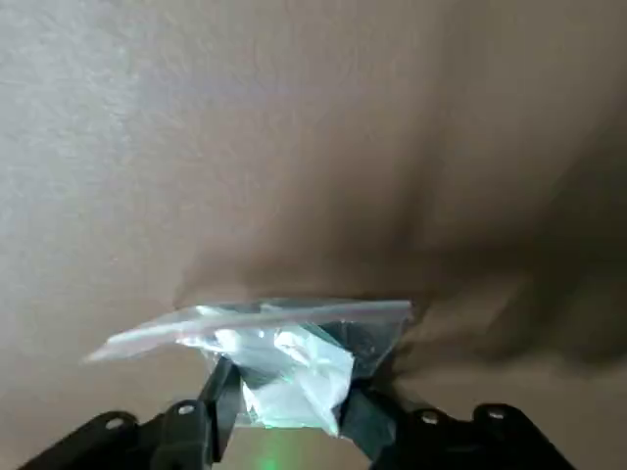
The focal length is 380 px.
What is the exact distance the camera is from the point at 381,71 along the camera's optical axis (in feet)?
0.232

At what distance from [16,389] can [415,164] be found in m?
0.252

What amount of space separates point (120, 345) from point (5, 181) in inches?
3.15

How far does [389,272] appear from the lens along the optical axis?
4.28 inches

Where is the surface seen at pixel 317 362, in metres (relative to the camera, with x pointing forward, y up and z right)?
(0.120, -0.040, 0.001)

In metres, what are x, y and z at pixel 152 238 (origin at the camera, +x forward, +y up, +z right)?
(0.111, -0.001, -0.048)

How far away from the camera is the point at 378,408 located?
0.104 meters

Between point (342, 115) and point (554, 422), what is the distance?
0.508 feet

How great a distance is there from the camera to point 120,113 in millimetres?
86

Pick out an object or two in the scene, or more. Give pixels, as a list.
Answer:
- clear packet (279, 358)

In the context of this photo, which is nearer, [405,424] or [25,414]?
[405,424]

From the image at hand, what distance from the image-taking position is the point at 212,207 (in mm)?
99

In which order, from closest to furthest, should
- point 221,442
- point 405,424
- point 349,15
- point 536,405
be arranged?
point 349,15, point 405,424, point 221,442, point 536,405

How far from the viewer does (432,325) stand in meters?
0.121

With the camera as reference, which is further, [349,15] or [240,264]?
[240,264]

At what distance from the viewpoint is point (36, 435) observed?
270 mm

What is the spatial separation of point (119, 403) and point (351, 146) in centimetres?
20.4

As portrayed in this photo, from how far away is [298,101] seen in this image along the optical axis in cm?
7.7
